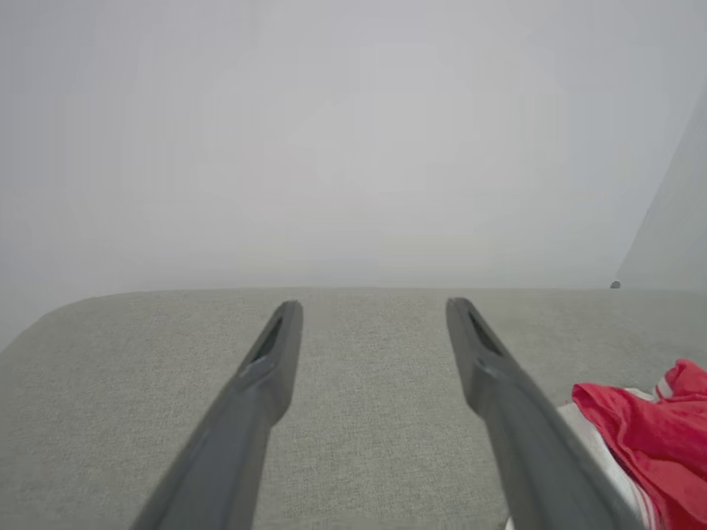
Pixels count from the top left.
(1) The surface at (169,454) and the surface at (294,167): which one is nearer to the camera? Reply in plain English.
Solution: The surface at (169,454), by the look of it.
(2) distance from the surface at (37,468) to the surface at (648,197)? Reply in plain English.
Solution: My estimate is 102.1 centimeters.
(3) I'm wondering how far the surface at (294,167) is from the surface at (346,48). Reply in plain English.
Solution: My estimate is 18.3 centimeters.
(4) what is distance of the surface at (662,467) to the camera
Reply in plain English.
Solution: The depth is 22.5 centimeters.
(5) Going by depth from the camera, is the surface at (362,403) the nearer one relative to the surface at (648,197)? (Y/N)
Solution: Y
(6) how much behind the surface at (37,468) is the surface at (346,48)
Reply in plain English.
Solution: It's 22.0 centimeters farther away.
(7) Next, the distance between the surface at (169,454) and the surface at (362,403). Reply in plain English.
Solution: Straight line: 15.4 centimeters.
